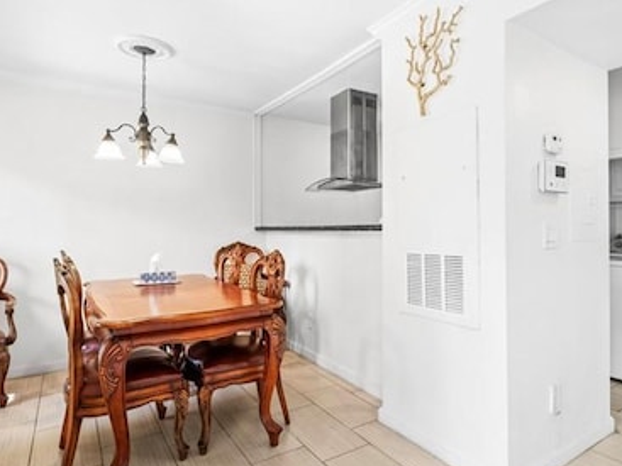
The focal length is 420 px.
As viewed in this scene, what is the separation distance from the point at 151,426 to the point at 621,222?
3.81 metres

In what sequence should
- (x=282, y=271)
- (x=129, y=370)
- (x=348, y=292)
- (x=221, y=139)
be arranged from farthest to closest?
(x=221, y=139), (x=348, y=292), (x=282, y=271), (x=129, y=370)

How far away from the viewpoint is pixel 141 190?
3902mm

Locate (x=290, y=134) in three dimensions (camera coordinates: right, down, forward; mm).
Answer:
(-194, -1096, 4716)

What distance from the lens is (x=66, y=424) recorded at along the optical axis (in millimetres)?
2023

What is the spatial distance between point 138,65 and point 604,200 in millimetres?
3201

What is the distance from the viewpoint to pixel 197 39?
2.75m

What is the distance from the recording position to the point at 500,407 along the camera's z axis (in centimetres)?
174

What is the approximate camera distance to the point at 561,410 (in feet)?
6.32

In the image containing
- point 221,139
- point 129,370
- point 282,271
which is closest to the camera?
point 129,370

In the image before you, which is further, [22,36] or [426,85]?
[22,36]

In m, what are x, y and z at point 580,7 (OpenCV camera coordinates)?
(1.07, -0.89, 1.55)

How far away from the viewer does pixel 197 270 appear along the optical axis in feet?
13.7

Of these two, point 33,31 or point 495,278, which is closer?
point 495,278

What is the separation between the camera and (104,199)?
377 cm

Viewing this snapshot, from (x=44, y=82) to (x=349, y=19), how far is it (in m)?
2.58

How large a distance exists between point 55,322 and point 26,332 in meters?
0.19

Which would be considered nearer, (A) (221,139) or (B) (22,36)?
(B) (22,36)

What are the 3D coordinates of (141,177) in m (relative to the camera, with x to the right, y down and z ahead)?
(-1.47, -0.50, 3.90)

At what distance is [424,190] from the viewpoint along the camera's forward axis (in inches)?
83.4

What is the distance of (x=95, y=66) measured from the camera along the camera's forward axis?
10.7ft

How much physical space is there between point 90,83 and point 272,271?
95.4 inches

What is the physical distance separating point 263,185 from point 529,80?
315 centimetres
